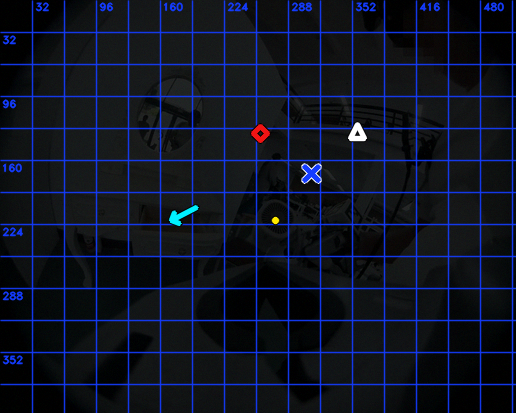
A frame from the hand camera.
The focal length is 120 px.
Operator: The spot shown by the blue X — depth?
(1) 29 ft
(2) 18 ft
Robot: (2)
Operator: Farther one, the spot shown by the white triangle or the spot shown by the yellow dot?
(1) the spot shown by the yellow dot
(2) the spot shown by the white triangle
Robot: (2)
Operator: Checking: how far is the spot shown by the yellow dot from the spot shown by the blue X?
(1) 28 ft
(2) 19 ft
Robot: (2)
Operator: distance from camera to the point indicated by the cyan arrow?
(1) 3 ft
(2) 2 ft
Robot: (2)
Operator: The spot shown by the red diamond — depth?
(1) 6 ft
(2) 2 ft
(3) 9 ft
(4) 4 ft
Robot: (4)
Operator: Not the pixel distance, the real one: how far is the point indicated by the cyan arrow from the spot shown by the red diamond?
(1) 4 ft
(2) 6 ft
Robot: (1)
